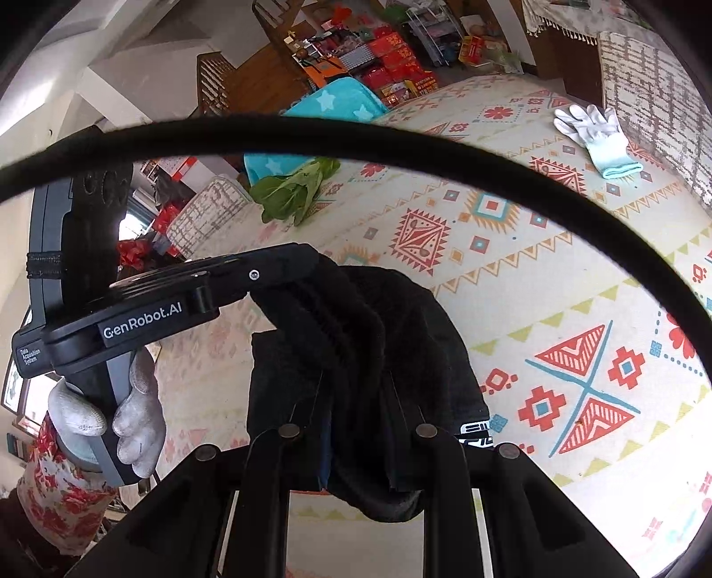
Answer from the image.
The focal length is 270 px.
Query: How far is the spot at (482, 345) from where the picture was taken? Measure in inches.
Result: 8.1 inches
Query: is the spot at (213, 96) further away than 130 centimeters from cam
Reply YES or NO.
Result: YES
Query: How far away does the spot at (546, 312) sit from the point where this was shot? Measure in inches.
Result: 7.2 inches
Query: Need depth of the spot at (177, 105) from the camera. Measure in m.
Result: 2.298 meters
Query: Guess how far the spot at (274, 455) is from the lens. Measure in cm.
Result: 6.5 centimeters
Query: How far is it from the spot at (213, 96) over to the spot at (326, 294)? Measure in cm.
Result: 418.3 centimeters
